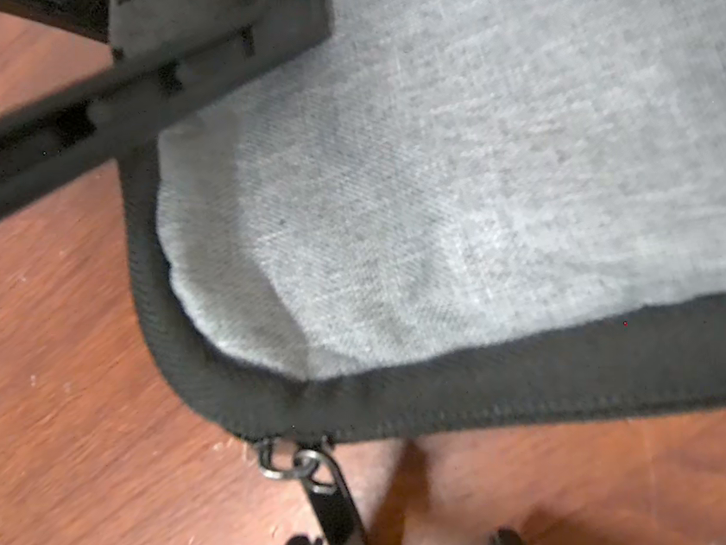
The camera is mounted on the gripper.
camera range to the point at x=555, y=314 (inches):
3.5
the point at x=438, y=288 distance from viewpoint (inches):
3.7
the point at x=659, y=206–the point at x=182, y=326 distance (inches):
3.5
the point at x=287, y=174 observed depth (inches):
4.3
